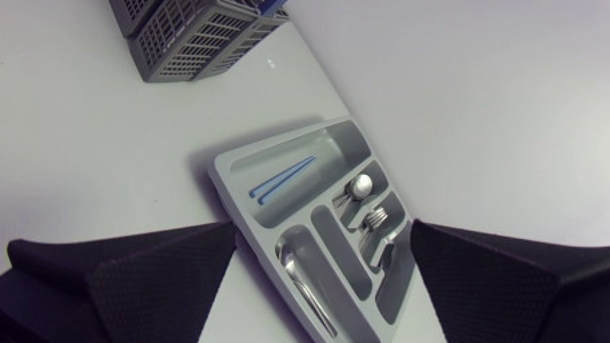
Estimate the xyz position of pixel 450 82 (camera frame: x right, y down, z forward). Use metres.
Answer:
(0.350, -0.214, 0.651)

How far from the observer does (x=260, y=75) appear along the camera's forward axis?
1.561ft

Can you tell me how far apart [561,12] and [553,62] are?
0.139m

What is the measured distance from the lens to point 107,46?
9.45 inches

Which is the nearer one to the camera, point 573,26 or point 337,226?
point 337,226

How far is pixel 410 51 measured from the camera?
2.198ft

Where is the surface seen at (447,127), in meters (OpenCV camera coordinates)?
(0.351, -0.105, 0.684)

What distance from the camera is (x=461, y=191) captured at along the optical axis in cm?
70.9

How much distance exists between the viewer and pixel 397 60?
2.264ft

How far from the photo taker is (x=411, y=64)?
67.8 centimetres

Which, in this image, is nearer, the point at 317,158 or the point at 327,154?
the point at 317,158

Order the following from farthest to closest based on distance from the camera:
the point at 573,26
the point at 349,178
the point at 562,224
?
the point at 562,224 > the point at 573,26 > the point at 349,178

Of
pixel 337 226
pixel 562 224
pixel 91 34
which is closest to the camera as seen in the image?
pixel 91 34

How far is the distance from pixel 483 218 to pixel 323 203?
1.894 ft

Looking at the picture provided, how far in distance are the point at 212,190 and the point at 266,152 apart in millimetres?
79

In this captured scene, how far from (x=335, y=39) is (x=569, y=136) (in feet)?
2.211

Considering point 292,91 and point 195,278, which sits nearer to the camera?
point 195,278

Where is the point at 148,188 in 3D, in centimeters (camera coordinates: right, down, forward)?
(-12.9, 1.6, 22.8)

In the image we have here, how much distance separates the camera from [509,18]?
54.2 centimetres

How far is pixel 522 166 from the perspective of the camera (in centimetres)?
62.5

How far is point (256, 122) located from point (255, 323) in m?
0.257

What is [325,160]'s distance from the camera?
50.8 cm

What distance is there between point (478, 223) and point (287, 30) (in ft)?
2.321
